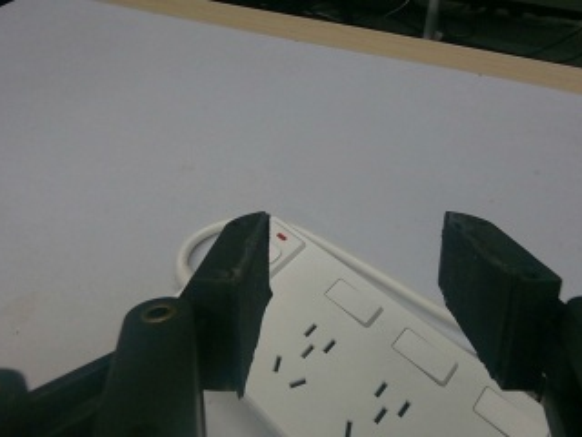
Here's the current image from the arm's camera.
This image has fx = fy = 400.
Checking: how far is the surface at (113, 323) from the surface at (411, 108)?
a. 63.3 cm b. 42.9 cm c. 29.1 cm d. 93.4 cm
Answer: c.
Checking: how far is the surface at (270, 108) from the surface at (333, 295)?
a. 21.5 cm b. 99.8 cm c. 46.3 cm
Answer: a.
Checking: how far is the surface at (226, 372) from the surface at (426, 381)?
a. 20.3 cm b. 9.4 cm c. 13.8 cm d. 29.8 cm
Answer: c.
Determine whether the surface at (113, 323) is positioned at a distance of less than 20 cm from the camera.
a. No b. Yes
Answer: a.
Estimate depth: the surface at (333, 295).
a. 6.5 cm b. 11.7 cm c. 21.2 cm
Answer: c.
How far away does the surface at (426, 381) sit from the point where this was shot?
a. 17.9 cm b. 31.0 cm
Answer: a.
